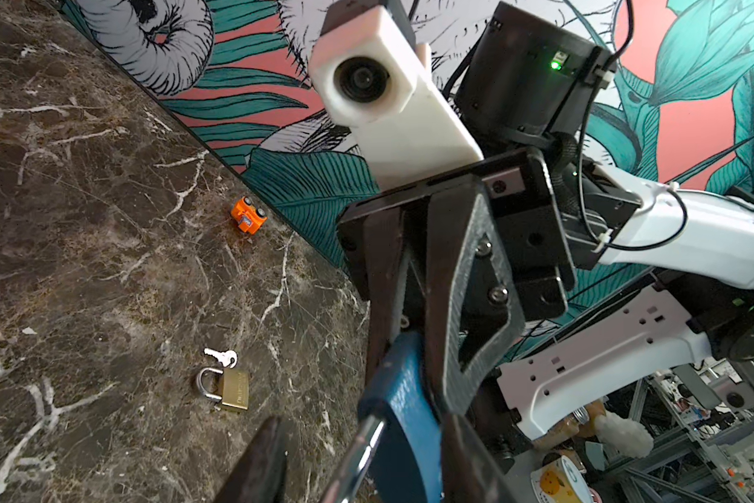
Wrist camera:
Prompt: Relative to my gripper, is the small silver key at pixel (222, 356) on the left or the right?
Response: Left.

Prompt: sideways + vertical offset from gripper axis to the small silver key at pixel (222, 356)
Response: Left: 131 mm and down: 215 mm.

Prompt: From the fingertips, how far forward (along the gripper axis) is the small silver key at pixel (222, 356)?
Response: 233 mm.

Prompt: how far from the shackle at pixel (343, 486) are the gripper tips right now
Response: 10 mm.

